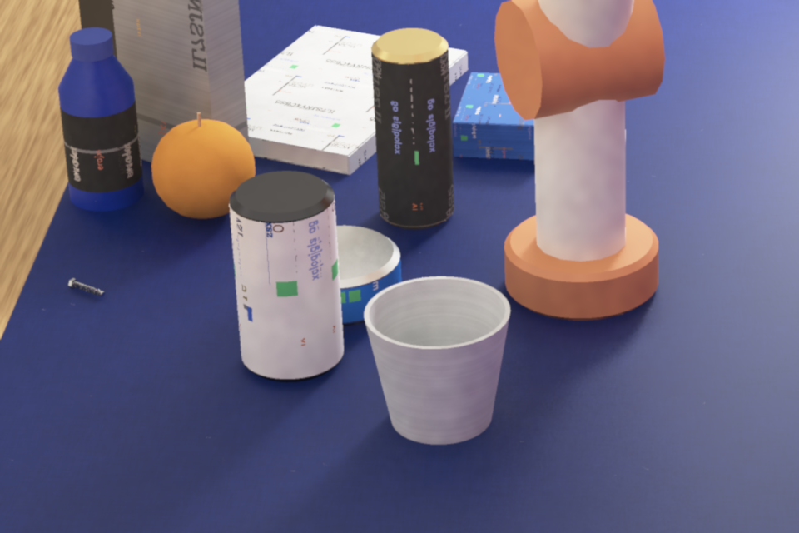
Tell me the distance from the viewpoint to the can at (413, 128). Report lengths in feet. Digits only.
6.3

If I'm looking through this camera, how far away is the book at (320, 101), in feet? Digits only.
6.9

What's the z-distance of the bolt at (84, 287) from the camera, in feet? Digits only.
6.2

What's the depth of point (74, 124) in this frame, in feet? Digits only.
6.5

Point (339, 297) is how far from the camera, in feet? Digits only.
5.8

Measure how far the bolt at (84, 287) and the can at (413, 128) are from each other. Report lengths in feet. Digits only.
0.8

distance the book at (320, 101) and point (587, 294)
Report lengths in feet. Digits only.
1.2

Point (587, 294) is how far from the camera, in feet? Digits only.
6.0

